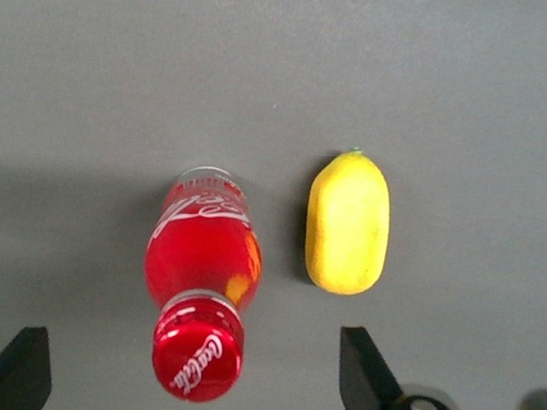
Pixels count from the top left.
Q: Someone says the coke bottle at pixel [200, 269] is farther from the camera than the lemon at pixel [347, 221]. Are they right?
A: No
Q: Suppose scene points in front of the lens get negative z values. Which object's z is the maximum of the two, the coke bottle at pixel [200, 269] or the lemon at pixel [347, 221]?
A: The coke bottle
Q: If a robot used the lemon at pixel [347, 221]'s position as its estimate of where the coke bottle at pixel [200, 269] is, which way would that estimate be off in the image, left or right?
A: Right
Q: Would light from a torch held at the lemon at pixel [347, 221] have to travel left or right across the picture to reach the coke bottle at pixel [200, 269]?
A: Left
